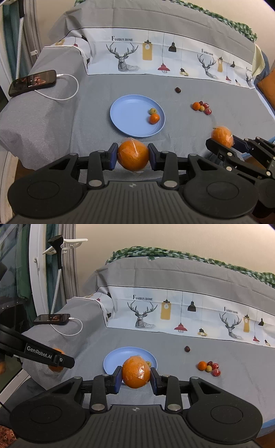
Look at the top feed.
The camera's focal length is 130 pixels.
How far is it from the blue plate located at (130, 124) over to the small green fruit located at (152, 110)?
0.099 meters

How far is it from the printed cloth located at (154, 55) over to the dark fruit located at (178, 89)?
0.280 meters

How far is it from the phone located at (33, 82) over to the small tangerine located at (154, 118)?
0.410 meters

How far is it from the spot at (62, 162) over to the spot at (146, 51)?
0.759 meters

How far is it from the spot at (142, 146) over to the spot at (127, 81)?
0.523 meters

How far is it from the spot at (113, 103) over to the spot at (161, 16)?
0.606 meters

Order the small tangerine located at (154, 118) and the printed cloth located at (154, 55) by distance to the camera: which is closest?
The small tangerine

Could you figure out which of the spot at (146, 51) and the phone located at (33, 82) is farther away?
The spot at (146, 51)

